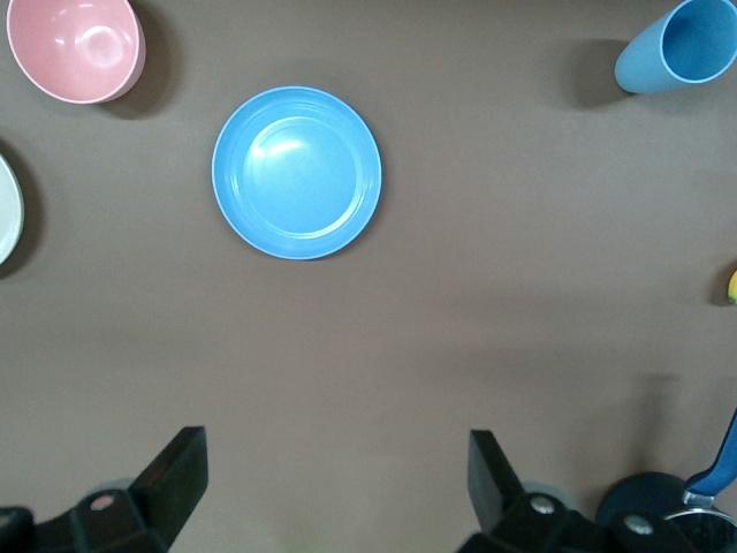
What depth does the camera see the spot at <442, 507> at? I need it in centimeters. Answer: approx. 62.8 cm
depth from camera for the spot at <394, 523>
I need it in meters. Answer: approx. 0.633 m
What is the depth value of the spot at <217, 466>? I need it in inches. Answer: approx. 24.2 in
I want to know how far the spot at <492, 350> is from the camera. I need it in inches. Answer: approx. 23.0 in
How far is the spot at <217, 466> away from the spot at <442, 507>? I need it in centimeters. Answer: approx. 32.2 cm
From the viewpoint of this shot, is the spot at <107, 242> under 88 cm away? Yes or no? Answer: yes
